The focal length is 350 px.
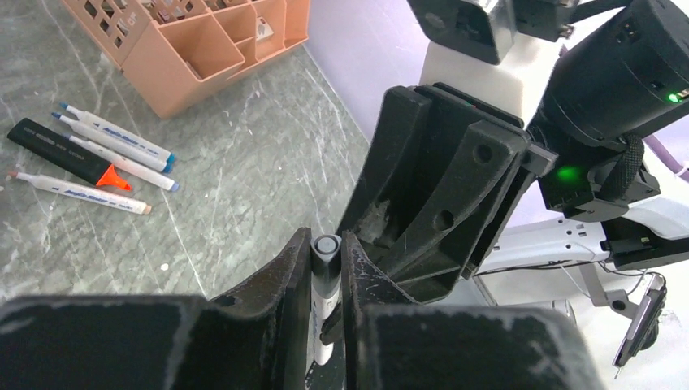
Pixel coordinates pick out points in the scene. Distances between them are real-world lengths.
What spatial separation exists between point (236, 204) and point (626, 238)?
484mm

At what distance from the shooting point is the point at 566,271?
819mm

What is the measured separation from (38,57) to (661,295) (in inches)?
36.24

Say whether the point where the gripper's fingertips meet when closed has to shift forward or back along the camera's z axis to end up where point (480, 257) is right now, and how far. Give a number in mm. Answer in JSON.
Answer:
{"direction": "forward", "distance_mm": 43}

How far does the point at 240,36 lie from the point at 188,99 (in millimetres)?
136

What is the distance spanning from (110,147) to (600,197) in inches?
16.91

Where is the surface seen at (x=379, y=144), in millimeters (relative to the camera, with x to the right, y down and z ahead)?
(18, -26, 174)

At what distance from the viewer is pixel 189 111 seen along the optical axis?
1.437 ft

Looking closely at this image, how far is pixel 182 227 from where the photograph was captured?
38.6cm

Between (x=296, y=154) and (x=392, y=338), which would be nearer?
(x=392, y=338)

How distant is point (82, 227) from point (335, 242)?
0.977ft

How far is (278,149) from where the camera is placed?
0.536 m

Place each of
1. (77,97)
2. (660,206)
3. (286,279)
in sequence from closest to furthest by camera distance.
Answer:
(286,279) < (660,206) < (77,97)

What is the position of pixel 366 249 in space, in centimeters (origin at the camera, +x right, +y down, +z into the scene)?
(1.1, 2.6, 17.9)

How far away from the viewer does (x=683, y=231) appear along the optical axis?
363mm

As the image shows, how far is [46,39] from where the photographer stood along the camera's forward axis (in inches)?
13.46

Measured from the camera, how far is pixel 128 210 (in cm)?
34.6

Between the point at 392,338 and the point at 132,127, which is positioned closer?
the point at 392,338

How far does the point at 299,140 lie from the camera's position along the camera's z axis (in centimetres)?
58.0

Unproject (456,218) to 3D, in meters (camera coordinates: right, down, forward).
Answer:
(0.049, 0.009, 0.151)

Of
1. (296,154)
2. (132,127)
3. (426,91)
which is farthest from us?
(296,154)

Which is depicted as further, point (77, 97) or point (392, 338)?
point (77, 97)

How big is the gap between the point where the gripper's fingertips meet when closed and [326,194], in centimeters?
44.2

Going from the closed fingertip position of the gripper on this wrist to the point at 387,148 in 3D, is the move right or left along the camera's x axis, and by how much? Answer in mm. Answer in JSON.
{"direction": "right", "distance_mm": 28}

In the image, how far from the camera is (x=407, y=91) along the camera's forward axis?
167 mm

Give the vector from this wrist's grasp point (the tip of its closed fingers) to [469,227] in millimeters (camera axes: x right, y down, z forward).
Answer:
(66, -3, 18)

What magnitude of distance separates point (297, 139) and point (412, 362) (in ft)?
1.854
